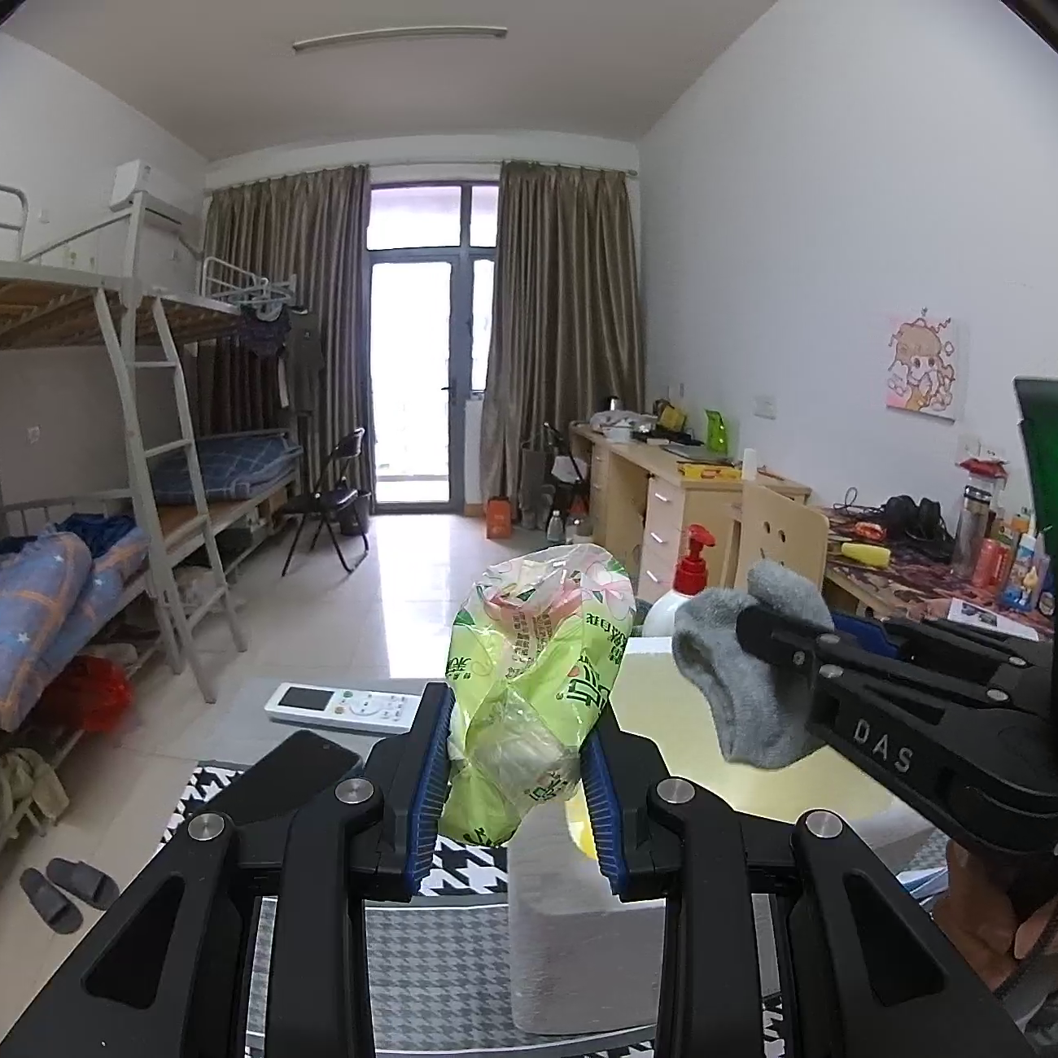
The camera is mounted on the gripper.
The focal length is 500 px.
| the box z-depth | 272 mm |
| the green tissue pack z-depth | 99 mm |
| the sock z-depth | 168 mm |
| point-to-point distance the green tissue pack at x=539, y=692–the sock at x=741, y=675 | 105 mm |
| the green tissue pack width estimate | 35 mm |
